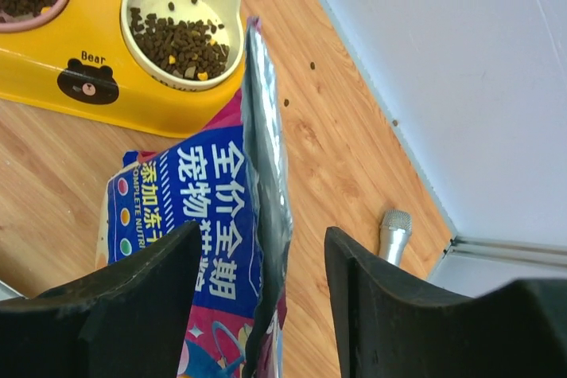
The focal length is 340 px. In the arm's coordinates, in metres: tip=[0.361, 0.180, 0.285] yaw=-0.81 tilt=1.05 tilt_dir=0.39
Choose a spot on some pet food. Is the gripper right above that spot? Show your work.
Pet food: pixel (178, 45)
Going straight down, the gripper lands at: (221, 226)
Gap right in the picture ≈ 0.023 m (as if seen from straight overhead; perspective puts the point's pixel left of the landing spot)
Gap up in the picture ≈ 0.184 m
Picture right, in the arm's axes = (cos(yaw), sin(yaw)) = (cos(-0.81), sin(-0.81)) = (0.689, -0.724)
Picture up, in the arm's axes = (-sin(yaw), cos(yaw)) = (0.724, 0.689)
Move = gap right × picture right + gap up × picture up = 0.023 × (0.689, -0.724) + 0.184 × (0.724, 0.689) = (0.149, 0.110) m
Goal = tip + move = (0.361, 0.180) + (0.149, 0.110) = (0.510, 0.290) m
Length of the move = √(0.149² + 0.110²) = 0.185 m
Lined up (within 0.02 m)? 0.185 ≥ 0.02, so no
